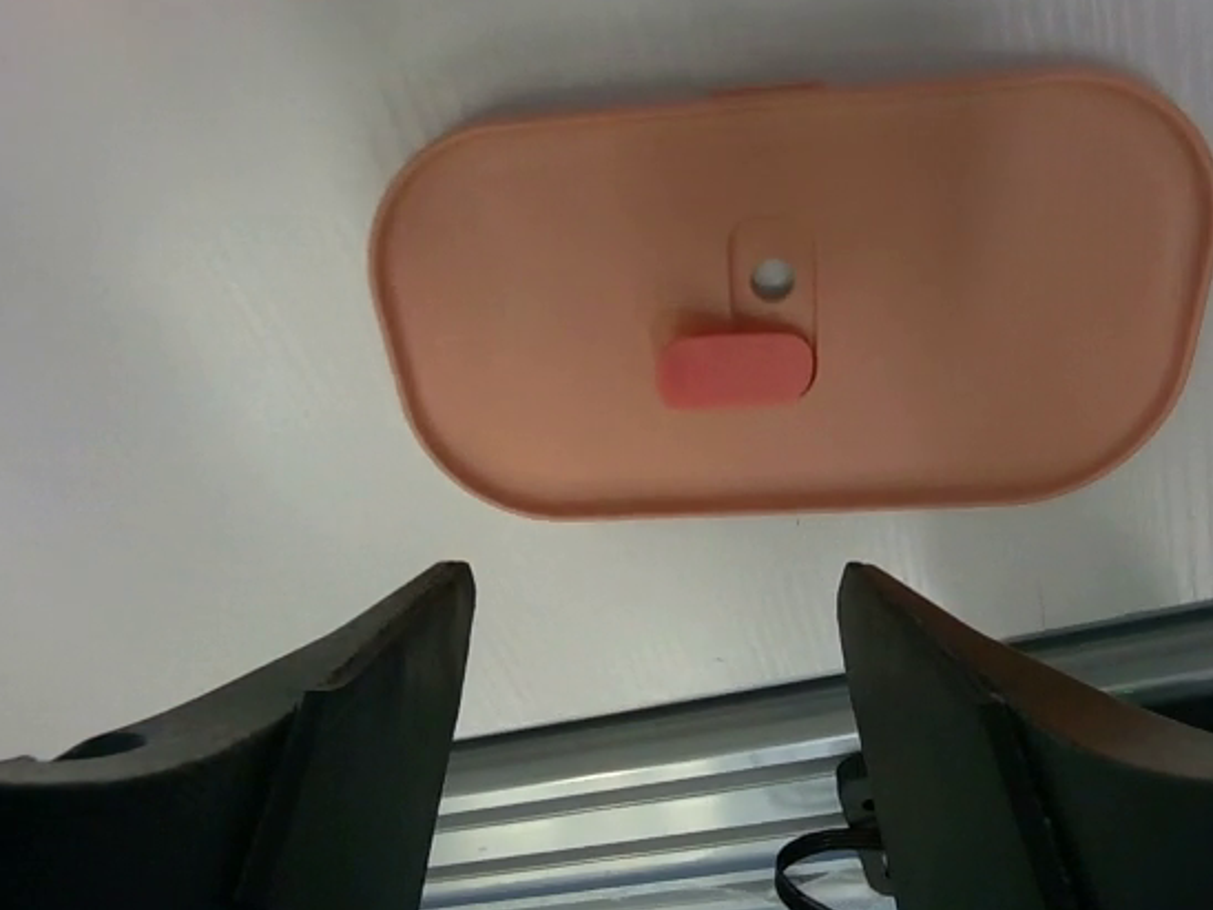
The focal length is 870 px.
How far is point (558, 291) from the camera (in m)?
0.207
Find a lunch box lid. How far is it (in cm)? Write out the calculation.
Location: (988, 264)
Edges: (384, 331), (1212, 272)
Span in the image = √((1212 − 384)² + (331 − 272)²) = 830 px
True span ≈ 19.1 cm
Distance from the camera = focal length × true span ÷ span in the image = 870 × 19.1 ÷ 830 = 20.0 cm
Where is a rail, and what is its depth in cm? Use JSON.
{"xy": [833, 707], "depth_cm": 27.9}
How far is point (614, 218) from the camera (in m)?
0.197
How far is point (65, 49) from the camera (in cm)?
19.1
